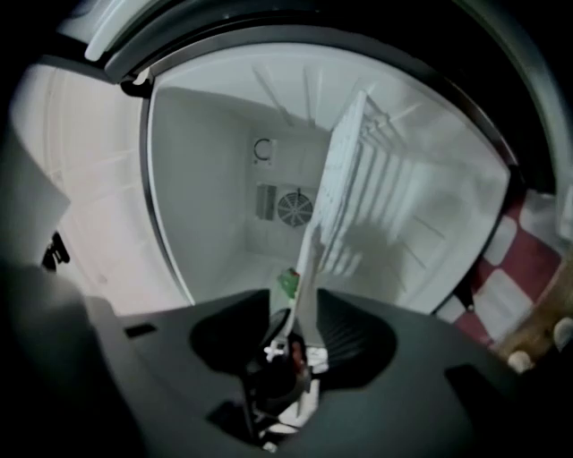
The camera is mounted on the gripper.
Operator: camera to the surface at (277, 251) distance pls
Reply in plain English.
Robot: The depth is 0.369m.
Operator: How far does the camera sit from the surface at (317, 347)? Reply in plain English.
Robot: 0.201m, roughly.
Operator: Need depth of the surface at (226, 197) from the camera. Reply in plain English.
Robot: Somewhere near 0.249m.
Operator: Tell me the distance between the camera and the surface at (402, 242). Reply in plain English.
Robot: The camera is 0.239m from the surface at (402, 242).
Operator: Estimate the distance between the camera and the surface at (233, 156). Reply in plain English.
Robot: It's 0.229m away.
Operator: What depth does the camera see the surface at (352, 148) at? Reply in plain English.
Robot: The surface at (352, 148) sits about 0.091m away.
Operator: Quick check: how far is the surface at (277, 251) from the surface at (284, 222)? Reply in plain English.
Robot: Looks like 0.098m.
